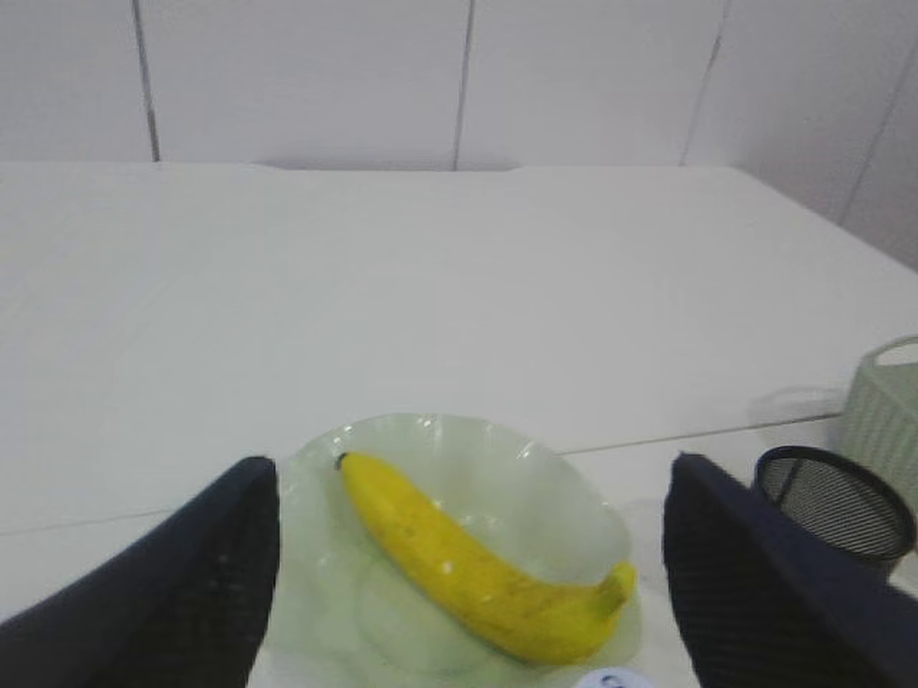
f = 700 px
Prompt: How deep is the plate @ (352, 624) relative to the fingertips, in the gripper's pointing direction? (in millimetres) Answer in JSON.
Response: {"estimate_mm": 208}

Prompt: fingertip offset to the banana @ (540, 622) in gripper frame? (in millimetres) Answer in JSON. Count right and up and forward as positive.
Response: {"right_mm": 39, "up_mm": -206, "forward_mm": 187}

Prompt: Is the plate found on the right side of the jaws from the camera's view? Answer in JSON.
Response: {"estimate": false}

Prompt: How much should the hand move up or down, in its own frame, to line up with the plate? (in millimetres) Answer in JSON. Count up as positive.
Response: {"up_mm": -228}

